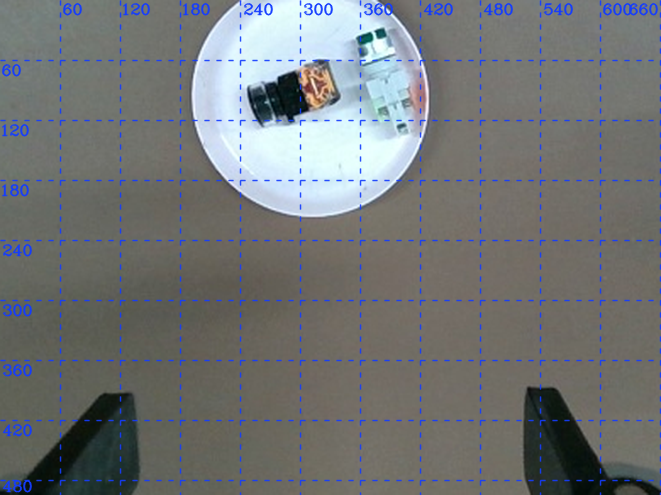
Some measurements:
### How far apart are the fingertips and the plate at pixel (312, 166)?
37.9 cm.

